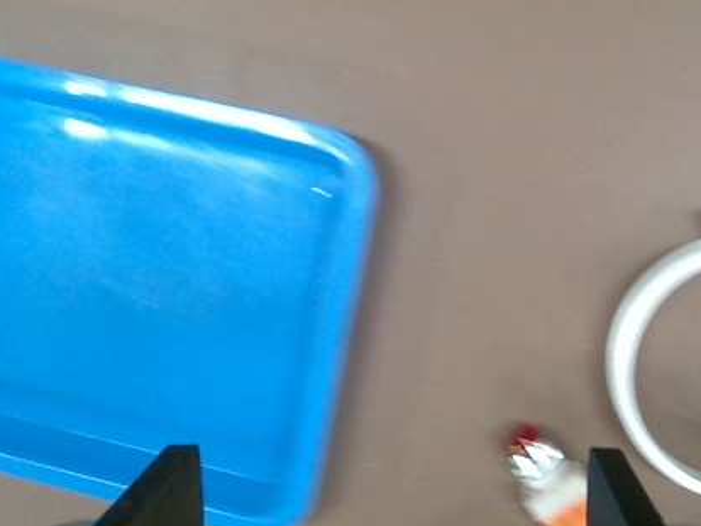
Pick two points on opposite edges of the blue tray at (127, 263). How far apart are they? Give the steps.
Actual span ≈ 26.0 cm
Opposite edges: (61, 485), (142, 91)
Span in pixels = sqrt((142 - 61)^2 + (485 - 91)^2) = 402 px
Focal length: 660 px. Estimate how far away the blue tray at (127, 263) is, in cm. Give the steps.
Distance = focal length * actual span / span in pixels = 660 * 26.0 / 402 = 42.7 cm
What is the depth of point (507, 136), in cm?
41.1
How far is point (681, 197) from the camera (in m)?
0.405
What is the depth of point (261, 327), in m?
0.432
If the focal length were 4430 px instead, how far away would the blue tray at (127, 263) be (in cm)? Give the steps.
Distance = focal length * actual span / span in pixels = 4430 * 26.0 / 402 = 286.5 cm
